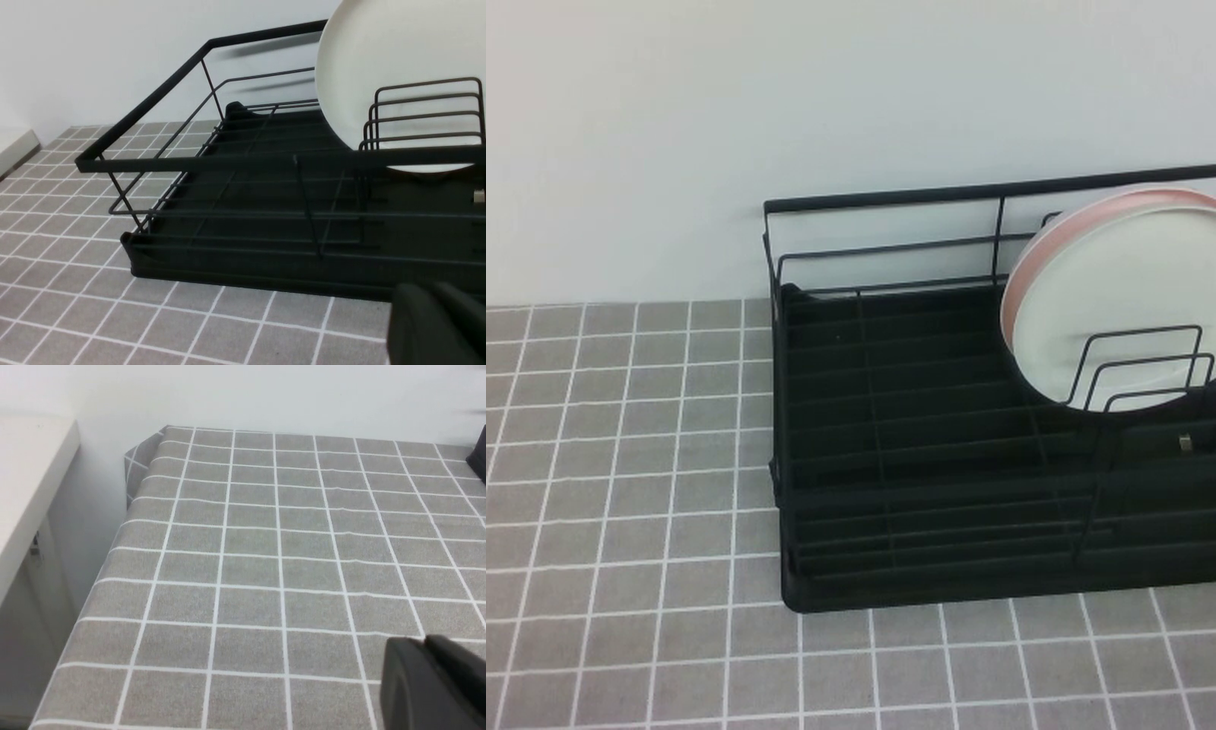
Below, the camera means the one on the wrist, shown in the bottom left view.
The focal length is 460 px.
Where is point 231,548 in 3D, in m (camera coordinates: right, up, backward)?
(-0.008, 0.004, -0.380)

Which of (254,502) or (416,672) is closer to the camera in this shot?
(416,672)

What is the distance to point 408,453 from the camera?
1.765 feet

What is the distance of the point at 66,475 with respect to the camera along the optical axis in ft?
1.919

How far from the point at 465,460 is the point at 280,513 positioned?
0.255 meters

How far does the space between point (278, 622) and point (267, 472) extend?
0.708 ft

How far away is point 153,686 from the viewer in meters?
0.273

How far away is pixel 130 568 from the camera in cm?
35.4

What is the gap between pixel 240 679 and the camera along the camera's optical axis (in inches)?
11.03

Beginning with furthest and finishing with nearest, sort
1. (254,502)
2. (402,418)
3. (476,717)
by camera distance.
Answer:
(402,418), (254,502), (476,717)

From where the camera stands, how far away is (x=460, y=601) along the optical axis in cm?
34.6

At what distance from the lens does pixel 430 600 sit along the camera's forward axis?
345 millimetres

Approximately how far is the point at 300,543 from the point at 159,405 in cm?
25.5

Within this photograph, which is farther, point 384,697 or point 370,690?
point 370,690

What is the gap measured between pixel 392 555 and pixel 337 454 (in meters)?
0.181

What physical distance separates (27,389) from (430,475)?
17.85 inches

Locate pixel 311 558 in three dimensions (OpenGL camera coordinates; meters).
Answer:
(0.059, -0.004, -0.376)

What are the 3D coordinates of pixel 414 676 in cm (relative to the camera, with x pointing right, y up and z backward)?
(3.4, -2.4, -8.9)

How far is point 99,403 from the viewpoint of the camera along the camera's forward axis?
526 mm

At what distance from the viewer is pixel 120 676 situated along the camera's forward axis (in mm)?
277

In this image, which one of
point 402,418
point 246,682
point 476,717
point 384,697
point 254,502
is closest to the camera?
point 476,717

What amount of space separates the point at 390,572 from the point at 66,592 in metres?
0.472
